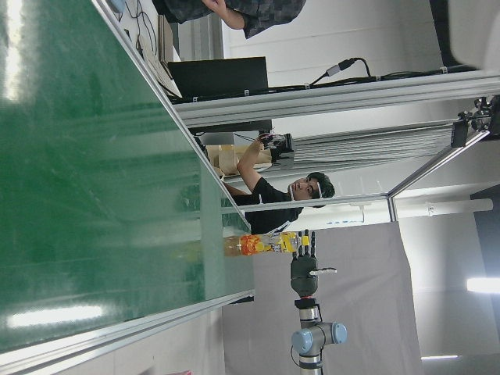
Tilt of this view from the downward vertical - 86°
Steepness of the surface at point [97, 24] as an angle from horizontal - 0°
